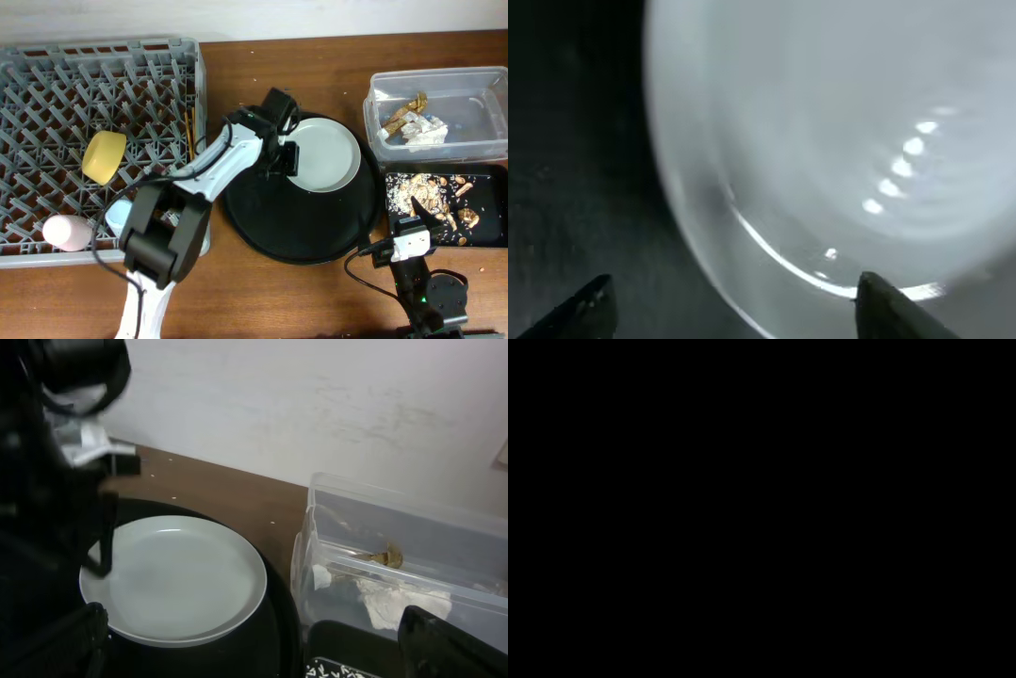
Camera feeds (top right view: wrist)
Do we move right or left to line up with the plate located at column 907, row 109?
right

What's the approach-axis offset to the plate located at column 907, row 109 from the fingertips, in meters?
~0.039 meters

